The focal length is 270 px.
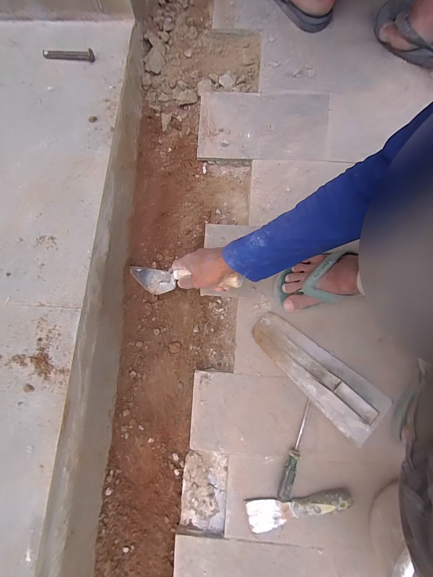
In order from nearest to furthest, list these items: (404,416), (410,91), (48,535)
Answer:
(48,535) < (404,416) < (410,91)

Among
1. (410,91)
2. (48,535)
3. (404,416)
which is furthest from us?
(410,91)

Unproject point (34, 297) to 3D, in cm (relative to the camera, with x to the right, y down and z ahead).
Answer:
(-29.7, 1.4, 43.7)

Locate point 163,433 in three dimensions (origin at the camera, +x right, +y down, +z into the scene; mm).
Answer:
(-111, 305, 564)

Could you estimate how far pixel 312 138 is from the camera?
578 millimetres

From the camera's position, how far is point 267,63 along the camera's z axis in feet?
1.939

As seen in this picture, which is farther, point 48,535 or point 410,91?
point 410,91

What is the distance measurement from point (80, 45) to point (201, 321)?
60.6 centimetres

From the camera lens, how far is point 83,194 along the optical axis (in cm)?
47.2

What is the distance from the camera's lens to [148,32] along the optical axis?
1.935ft

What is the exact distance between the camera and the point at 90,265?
0.452 meters

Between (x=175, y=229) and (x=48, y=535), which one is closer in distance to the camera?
(x=48, y=535)

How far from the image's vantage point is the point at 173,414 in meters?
0.569

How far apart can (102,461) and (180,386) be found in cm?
20.5

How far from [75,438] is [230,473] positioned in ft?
0.975

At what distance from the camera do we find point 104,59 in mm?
527

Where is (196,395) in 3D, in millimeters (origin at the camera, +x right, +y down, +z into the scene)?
(-41, 217, 541)

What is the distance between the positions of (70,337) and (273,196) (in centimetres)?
46.7

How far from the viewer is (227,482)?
0.522 meters

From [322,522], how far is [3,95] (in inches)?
39.91

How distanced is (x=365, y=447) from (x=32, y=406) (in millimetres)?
584

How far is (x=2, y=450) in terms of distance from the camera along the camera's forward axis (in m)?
0.391
